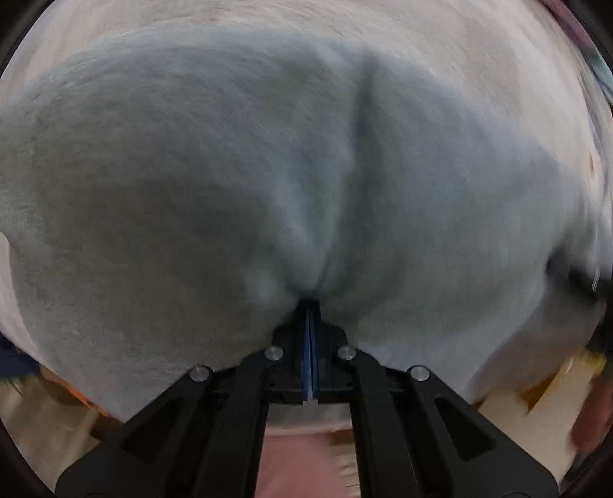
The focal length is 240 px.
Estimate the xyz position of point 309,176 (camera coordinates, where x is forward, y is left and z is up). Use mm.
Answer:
(87, -1, 28)

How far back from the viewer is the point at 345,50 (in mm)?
72

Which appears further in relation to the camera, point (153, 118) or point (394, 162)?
point (394, 162)

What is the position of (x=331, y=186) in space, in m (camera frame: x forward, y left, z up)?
(0.090, -0.010, 0.025)

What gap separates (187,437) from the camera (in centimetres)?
4.0

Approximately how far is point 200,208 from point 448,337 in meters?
0.16

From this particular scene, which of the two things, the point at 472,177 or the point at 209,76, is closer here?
the point at 209,76

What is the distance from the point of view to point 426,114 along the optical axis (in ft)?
0.28

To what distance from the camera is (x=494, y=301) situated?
0.13 meters

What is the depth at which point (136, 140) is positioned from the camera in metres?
0.07

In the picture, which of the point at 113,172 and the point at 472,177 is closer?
the point at 113,172

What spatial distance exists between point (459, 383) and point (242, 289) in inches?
8.15

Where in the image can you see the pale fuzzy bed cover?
[440, 34]

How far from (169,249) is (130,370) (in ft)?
0.27

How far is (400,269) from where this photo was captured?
106 millimetres

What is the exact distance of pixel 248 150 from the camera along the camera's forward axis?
7.9 cm

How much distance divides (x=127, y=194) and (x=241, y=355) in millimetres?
88

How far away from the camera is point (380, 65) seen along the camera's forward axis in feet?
0.25
